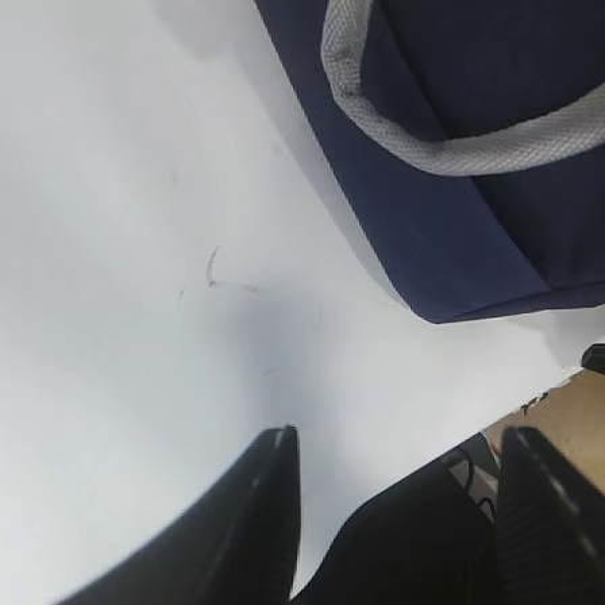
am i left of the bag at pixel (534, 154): yep
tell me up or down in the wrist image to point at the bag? up
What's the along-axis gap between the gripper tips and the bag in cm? approximately 13.2 cm
